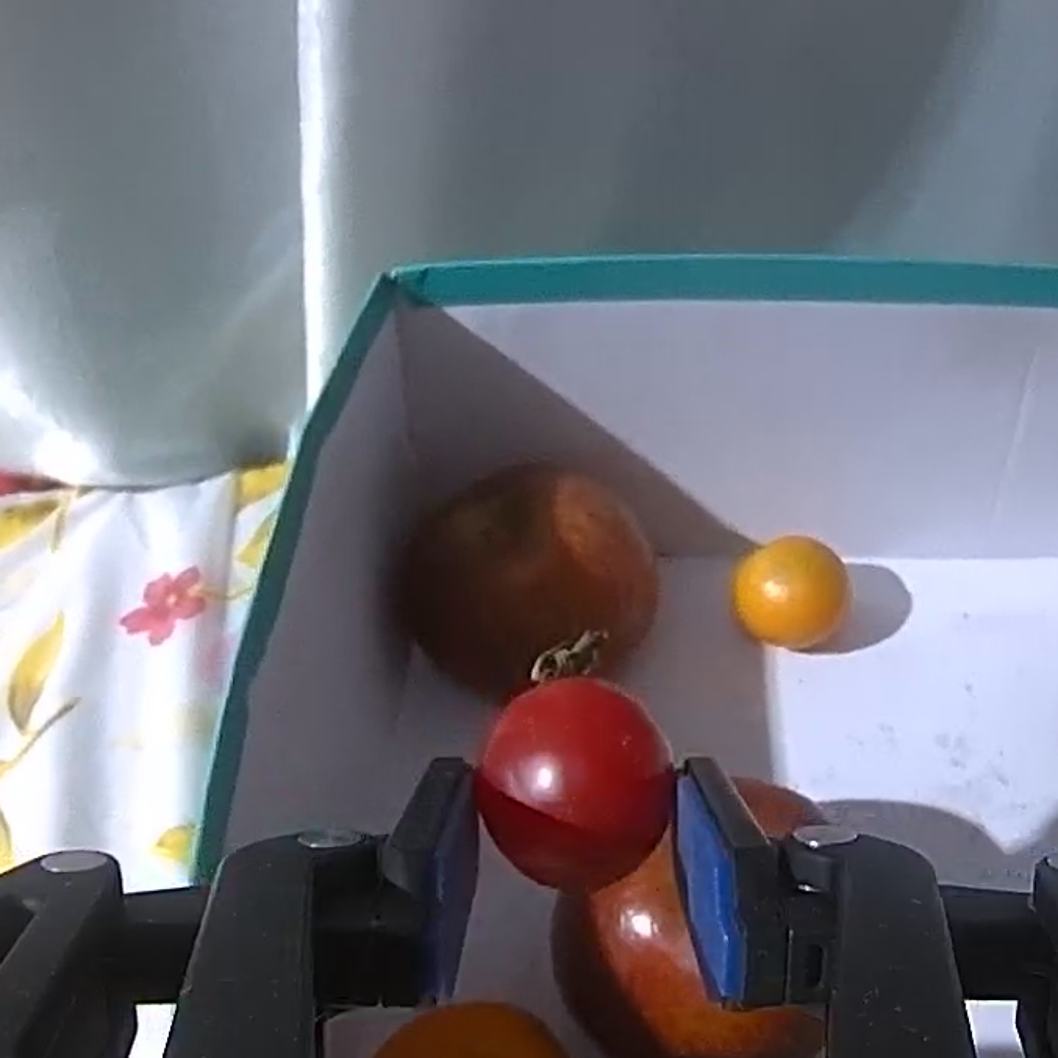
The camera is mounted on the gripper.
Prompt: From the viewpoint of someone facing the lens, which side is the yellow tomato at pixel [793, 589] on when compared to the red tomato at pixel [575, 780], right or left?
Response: left

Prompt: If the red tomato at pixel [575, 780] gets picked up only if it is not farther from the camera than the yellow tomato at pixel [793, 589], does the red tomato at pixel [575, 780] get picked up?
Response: yes

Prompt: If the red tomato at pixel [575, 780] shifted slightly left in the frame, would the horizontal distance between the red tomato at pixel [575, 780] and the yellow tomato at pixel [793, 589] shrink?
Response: no

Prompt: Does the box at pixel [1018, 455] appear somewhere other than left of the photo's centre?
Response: yes

